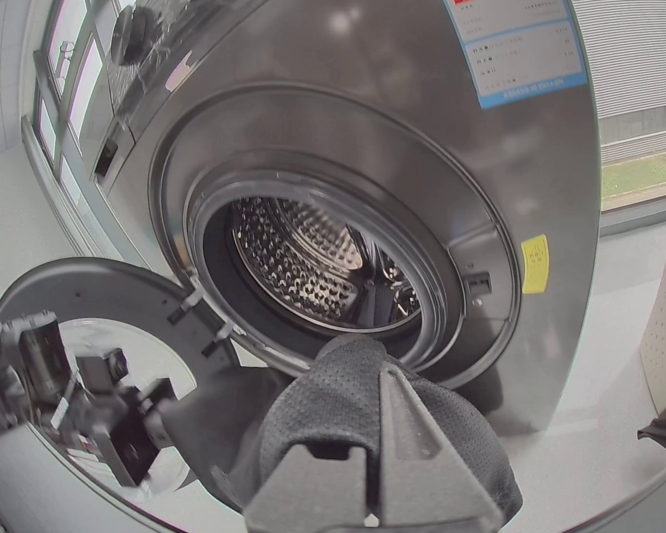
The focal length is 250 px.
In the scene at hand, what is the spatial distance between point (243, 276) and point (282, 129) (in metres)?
0.29

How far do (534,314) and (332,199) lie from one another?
203 millimetres

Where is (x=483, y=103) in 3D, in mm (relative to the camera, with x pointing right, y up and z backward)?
(80, 87, -102)

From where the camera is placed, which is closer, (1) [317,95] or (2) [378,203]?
(1) [317,95]

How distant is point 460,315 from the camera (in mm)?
220

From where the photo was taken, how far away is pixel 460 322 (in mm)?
225

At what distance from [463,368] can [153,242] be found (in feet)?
1.53

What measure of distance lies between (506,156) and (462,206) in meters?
0.04

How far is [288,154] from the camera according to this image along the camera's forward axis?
0.588ft

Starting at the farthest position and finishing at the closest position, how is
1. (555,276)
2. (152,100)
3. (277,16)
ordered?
(152,100), (555,276), (277,16)

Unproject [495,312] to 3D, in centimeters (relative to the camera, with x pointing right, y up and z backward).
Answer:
(14.6, -4.6, -20.0)

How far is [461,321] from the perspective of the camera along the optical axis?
224mm

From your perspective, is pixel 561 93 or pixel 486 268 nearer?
pixel 561 93

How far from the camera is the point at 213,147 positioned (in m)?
0.20

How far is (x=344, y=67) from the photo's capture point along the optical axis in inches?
4.59

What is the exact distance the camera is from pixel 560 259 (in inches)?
5.47

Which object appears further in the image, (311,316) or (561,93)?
(311,316)

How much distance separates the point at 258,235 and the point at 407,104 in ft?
1.18

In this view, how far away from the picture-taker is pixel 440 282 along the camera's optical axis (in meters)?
0.20

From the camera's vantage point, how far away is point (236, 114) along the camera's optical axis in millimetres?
167

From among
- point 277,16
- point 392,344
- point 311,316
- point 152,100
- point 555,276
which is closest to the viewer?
point 277,16

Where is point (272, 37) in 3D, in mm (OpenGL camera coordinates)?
(-43, 139, -116)

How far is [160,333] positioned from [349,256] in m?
0.42
